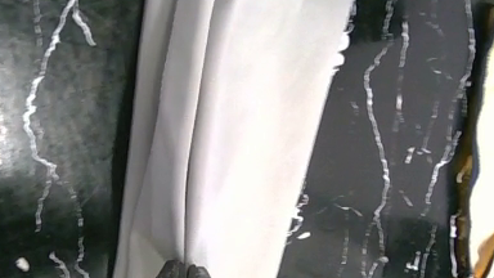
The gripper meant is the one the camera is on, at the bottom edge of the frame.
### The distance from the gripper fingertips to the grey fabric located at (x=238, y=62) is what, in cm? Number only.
7.6

